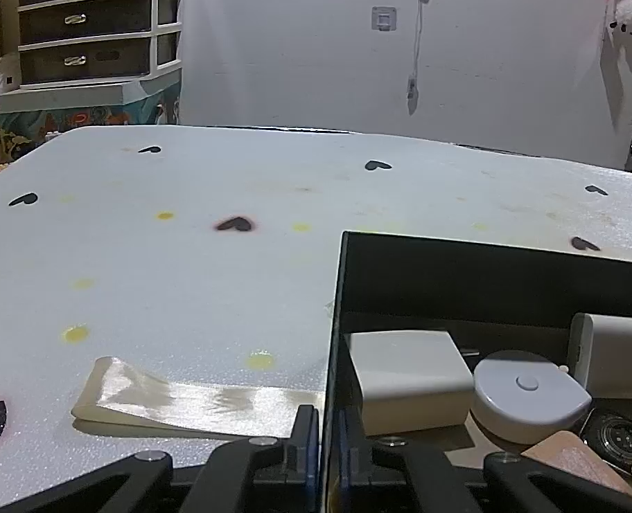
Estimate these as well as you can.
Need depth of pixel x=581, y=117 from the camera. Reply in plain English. Along the camera's viewing axis, pixel x=581, y=117 is 109.7 centimeters out.
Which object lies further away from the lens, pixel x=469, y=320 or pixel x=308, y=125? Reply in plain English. Between pixel x=469, y=320 and pixel x=308, y=125, the more distant from the lens is pixel x=308, y=125.
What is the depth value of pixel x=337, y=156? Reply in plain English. Relative to the camera, pixel x=337, y=156 sits at a depth of 54.1 centimeters.
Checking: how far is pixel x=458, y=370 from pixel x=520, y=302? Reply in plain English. In the real scene, pixel x=458, y=370 and pixel x=520, y=302 are separated by 5.7 centimeters, point to point.
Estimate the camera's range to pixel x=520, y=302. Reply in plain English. The camera is separated from pixel x=520, y=302 by 24.0 centimeters.
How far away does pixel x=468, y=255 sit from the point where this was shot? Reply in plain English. In camera coordinates, pixel x=468, y=255 has a depth of 23.2 centimeters.
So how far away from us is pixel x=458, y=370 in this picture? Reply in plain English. The z-distance from the camera to pixel x=458, y=370 is 20.9 centimeters.
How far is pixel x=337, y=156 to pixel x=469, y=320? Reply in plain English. The direct distance between pixel x=337, y=156 and pixel x=469, y=320 works out to 32.9 centimeters.
